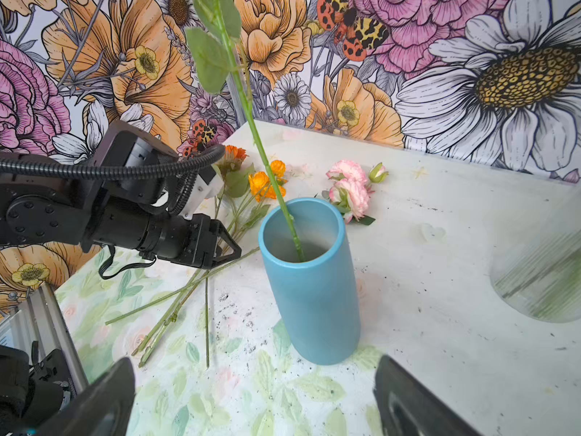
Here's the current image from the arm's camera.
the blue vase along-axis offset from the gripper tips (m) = 0.093
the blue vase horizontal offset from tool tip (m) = right 0.048
